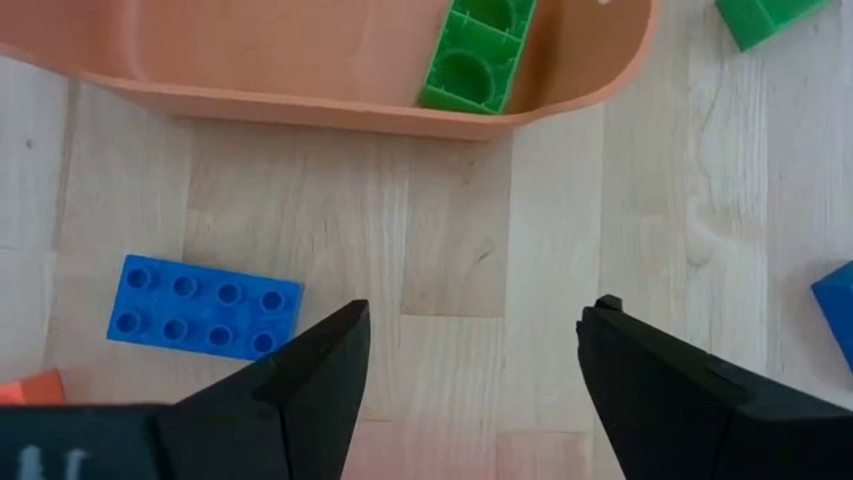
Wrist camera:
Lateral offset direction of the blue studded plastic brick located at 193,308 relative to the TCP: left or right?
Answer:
left
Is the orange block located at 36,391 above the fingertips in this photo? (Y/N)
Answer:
N
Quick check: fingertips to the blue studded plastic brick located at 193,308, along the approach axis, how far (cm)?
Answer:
4.3 centimeters
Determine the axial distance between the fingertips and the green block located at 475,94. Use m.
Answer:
0.086 meters
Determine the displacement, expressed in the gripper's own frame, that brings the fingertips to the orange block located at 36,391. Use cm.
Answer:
left: 15.2 centimeters, down: 5.0 centimeters and forward: 3.0 centimeters
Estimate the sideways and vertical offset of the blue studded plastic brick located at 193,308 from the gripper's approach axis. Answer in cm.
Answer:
left: 9.6 centimeters and down: 2.3 centimeters
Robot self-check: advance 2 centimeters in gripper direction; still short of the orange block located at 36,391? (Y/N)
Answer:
Y
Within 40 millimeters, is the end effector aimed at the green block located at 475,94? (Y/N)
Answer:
N
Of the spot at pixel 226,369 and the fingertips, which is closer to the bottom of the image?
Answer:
the spot at pixel 226,369
